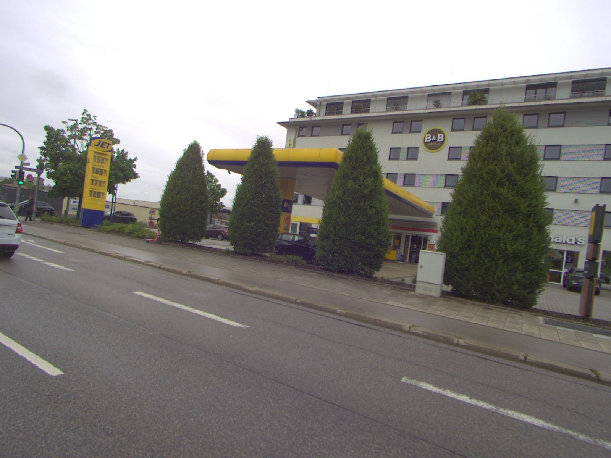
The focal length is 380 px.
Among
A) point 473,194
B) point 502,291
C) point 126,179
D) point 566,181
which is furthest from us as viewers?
point 566,181

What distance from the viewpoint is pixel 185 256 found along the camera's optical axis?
599 inches

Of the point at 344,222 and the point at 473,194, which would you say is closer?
the point at 473,194

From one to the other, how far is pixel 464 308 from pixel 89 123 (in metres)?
29.4

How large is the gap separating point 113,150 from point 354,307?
26.3 m

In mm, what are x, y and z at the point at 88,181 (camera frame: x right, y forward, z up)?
(-14378, 24447, 3027)

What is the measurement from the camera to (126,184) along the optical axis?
30.8 m

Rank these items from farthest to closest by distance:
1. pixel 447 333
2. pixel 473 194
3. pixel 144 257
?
pixel 144 257, pixel 473 194, pixel 447 333

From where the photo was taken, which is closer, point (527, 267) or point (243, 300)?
point (243, 300)

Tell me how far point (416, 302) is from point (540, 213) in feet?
15.9

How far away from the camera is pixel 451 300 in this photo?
462 inches

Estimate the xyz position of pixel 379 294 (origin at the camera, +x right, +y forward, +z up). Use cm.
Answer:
(221, 1145, -190)

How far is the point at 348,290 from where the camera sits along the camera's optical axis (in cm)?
1154

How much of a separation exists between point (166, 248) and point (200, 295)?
383 inches

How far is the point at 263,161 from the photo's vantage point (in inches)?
686

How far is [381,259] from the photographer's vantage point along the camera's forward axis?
14.9 meters

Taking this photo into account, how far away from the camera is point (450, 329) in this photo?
26.1ft

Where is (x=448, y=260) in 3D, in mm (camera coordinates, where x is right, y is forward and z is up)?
(4701, 12623, -1014)

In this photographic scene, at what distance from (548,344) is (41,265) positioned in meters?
11.8

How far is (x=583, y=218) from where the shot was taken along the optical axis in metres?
32.7

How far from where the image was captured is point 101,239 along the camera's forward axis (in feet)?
59.3

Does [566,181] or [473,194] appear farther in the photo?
[566,181]

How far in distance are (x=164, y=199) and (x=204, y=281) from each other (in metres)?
10.9
